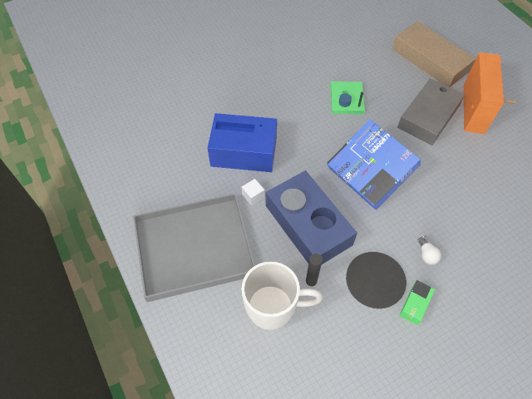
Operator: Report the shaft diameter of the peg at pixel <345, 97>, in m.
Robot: 0.025m.
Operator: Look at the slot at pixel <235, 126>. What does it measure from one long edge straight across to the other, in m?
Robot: 0.019m.
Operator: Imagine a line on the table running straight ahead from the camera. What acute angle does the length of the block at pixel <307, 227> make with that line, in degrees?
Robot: 33 degrees.
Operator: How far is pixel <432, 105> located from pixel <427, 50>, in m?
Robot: 0.155m.
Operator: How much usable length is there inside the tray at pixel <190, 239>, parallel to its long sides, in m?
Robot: 0.180m.
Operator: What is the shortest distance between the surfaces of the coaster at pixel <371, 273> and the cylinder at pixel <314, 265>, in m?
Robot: 0.049m.
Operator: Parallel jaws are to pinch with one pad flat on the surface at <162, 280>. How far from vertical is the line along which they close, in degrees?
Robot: 0 degrees.
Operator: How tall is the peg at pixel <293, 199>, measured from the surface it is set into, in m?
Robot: 0.014m.
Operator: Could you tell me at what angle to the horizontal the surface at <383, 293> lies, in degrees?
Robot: 0 degrees.
